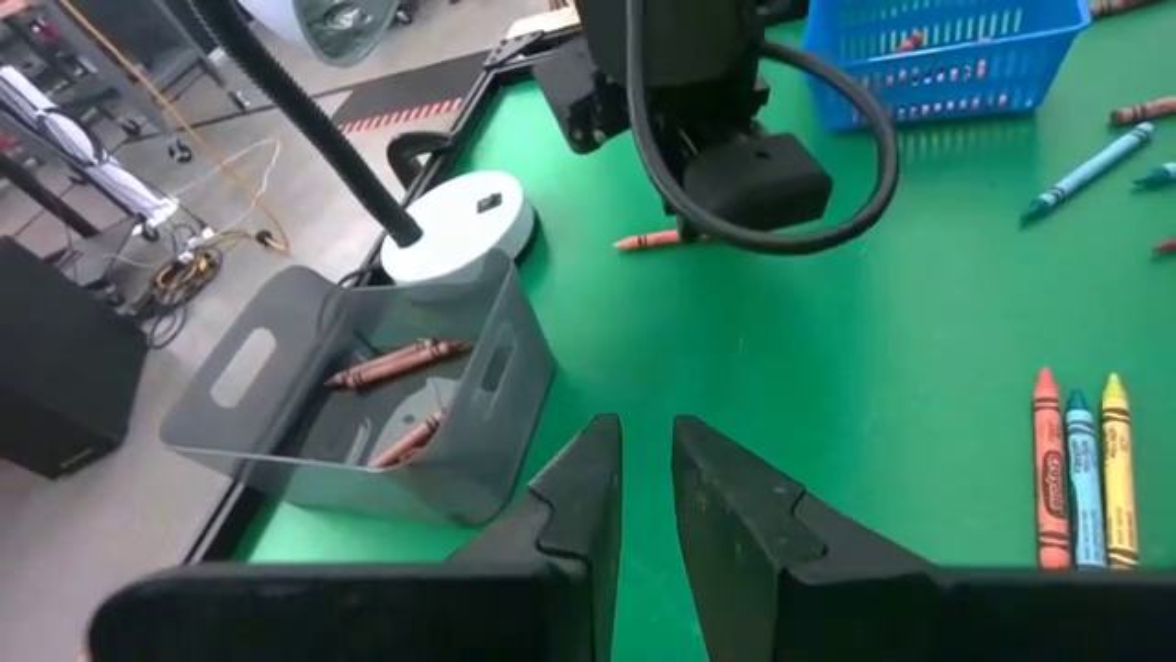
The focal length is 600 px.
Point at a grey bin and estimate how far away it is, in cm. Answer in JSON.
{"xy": [283, 433], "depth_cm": 39.6}
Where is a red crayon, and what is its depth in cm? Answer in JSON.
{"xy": [1048, 407], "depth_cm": 24.8}
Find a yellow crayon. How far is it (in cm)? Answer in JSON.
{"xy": [1116, 416], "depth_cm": 23.7}
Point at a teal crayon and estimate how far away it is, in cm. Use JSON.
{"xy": [1136, 136], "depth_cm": 32.0}
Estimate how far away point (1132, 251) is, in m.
0.286
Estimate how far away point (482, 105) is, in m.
0.630
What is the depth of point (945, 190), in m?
0.350
